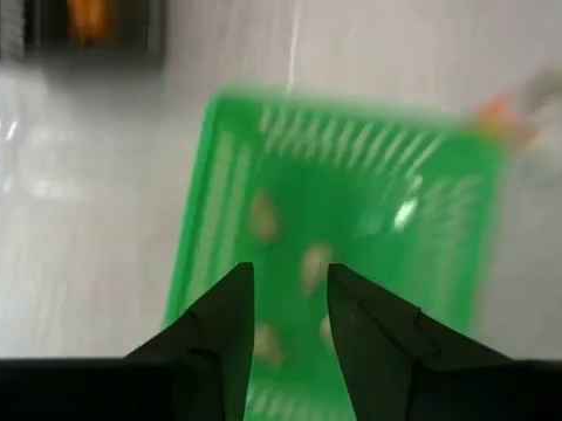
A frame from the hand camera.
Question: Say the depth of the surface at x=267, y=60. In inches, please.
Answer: 8.1 inches

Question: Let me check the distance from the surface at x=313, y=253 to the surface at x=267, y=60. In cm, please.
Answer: 10.7 centimetres

